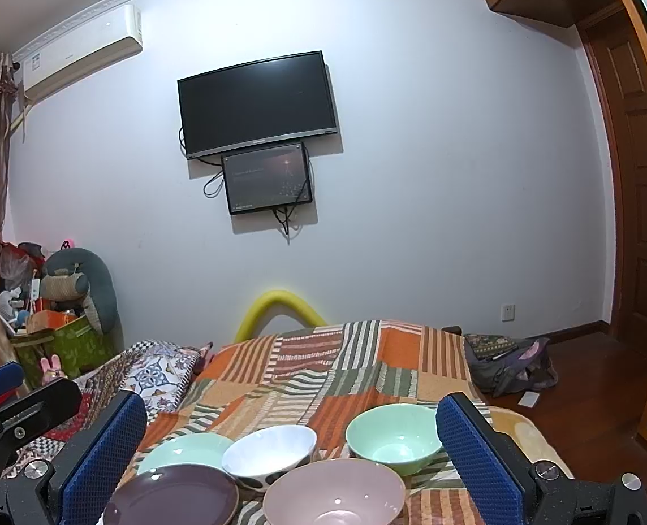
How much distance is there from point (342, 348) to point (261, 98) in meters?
1.220

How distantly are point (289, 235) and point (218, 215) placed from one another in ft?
1.204

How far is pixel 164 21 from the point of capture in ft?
4.813

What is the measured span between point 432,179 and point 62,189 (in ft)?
6.669

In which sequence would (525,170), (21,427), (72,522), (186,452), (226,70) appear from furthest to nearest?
(525,170) → (226,70) → (186,452) → (21,427) → (72,522)

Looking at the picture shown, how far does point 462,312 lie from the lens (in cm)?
176.2

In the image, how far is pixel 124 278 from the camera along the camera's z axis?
1.674m

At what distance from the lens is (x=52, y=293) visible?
1.445 m

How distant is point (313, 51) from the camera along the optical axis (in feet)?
4.832

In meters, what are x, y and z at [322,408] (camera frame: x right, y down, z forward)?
(0.001, 0.274, 0.621)

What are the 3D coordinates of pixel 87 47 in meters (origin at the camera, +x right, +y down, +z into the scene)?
(-1.248, -1.260, 1.338)

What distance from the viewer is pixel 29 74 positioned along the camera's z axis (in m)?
1.321

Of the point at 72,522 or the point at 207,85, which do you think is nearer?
the point at 72,522

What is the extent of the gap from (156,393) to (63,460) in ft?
2.919

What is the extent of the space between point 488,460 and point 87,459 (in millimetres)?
110

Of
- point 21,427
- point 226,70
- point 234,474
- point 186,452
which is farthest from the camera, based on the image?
point 226,70

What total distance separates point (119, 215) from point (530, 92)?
2.387 metres

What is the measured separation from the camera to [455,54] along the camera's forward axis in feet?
5.079

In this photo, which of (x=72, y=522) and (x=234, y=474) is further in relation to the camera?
(x=234, y=474)

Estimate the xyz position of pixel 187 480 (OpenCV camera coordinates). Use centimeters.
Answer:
(-19.6, 31.7, 41.2)

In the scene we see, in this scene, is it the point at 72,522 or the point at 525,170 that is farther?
the point at 525,170

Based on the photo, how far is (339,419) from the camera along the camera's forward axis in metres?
0.553

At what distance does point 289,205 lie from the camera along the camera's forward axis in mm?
1591
